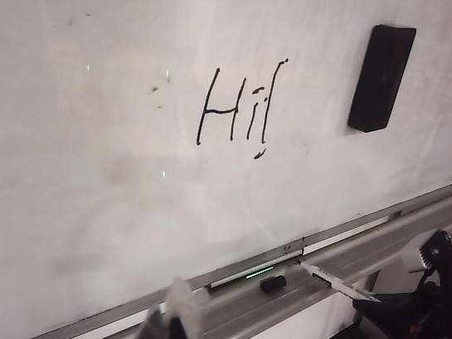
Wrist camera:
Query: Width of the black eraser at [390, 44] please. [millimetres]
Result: 54 mm
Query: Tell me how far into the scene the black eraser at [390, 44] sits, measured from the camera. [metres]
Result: 0.437 m
